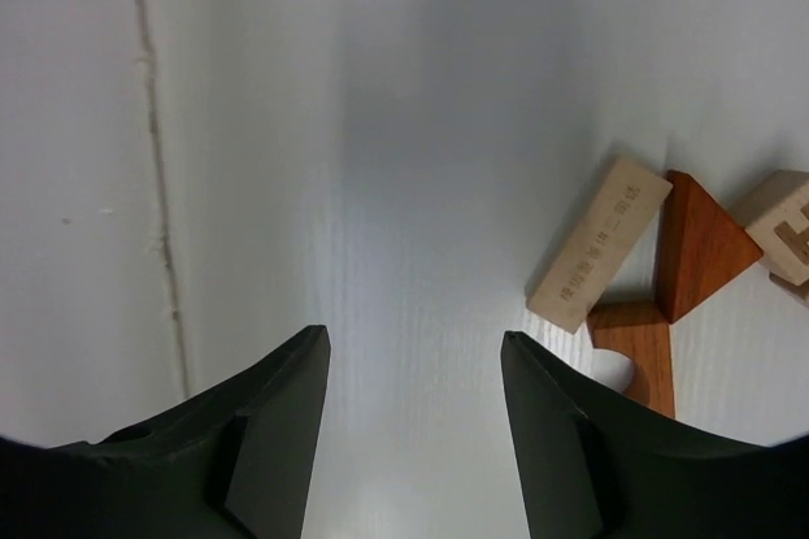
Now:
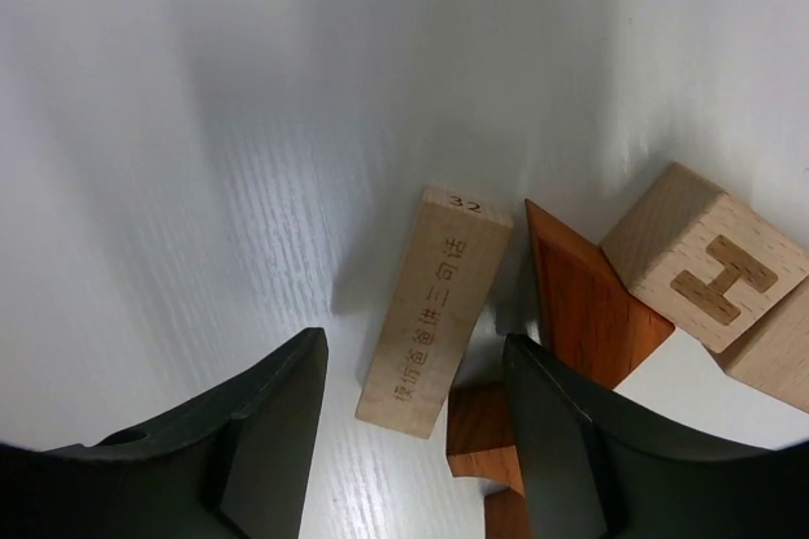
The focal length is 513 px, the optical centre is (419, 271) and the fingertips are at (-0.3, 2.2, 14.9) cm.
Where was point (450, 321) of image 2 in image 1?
[615, 243]
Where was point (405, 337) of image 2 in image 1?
[581, 250]
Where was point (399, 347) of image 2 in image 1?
[574, 257]
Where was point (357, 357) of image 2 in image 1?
[537, 263]
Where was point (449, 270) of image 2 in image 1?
[624, 207]
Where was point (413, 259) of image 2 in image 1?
[602, 195]
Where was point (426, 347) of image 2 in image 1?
[593, 260]
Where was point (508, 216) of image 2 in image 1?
[667, 182]
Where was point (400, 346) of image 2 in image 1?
[575, 256]
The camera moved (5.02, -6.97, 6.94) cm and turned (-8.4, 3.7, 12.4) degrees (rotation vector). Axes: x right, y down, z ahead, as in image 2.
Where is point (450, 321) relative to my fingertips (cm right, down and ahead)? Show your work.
Same point in image 1: (615, 243)
Lens distortion: small
With the camera's turn undone = (615, 243) rotated by (8.4, -3.7, -12.4) degrees = (564, 130)
Parallax in y = 130 - 321 = -191 px
Pixels from centre = 130 - 271 = -141 px
Depth = (focal length × move down - pixels from centre × move ahead) / parallax = (513 × (-6.97) - (-141) × 6.94) / (-191) = (-3575.61 - (-978.54)) / (-191) = -2597.07 / (-191) = 13.6 cm
Right of the camera = (x - centre x) × depth / focal length = (450 - 419) × 13.6 / 513 = 0.8 cm
Down from the camera = (y - centre y) × depth / focal length = (321 - 271) × 13.6 / 513 = 1.3 cm
Offset = (right, down, depth) - fingertips = (0.8, 1.3, 13.6) - (-0.3, 2.2, 14.9) = (1.1, -0.9, -1.3) cm
Between the fingers? maybe
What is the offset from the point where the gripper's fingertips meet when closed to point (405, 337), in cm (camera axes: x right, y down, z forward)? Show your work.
Same point in image 1: (581, 250)
Lens distortion: small
With the camera's turn undone = (581, 250) rotated by (8.4, -3.7, -12.4) degrees = (532, 144)
Parallax in y = 144 - 337 = -193 px
Pixels from centre = 144 - 271 = -127 px
Depth = (focal length × move down - pixels from centre × move ahead) / parallax = (513 × (-6.97) - (-127) × 6.94) / (-193) = (-3575.61 - (-881.38)) / (-193) = -2694.23 / (-193) = 14.0 cm
Right of the camera = (x - centre x) × depth / focal length = (405 - 419) × 14.0 / 513 = -0.4 cm
Down from the camera = (y - centre y) × depth / focal length = (337 - 271) × 14.0 / 513 = 1.8 cm
Offset = (right, down, depth) - fingertips = (-0.4, 1.8, 14.0) - (-0.3, 2.2, 14.9) = (-0.1, -0.4, -0.9) cm
Between the fingers? yes
